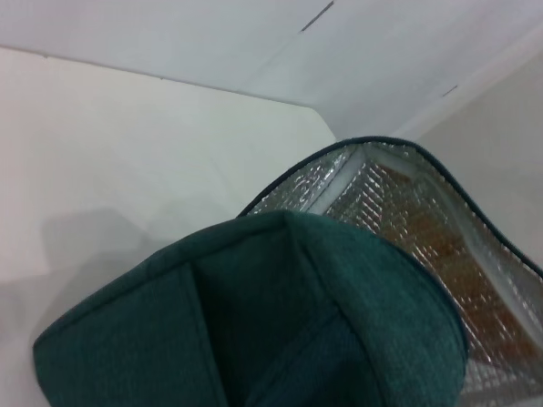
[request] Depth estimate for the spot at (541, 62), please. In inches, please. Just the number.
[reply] 56.4
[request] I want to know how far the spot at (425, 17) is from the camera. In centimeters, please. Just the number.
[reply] 73.3
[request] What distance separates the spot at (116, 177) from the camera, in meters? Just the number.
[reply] 0.394
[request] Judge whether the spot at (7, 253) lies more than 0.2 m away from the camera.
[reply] yes
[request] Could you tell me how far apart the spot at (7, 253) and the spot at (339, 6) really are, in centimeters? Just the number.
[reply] 42.5
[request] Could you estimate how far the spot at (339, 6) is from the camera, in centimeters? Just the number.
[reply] 58.1
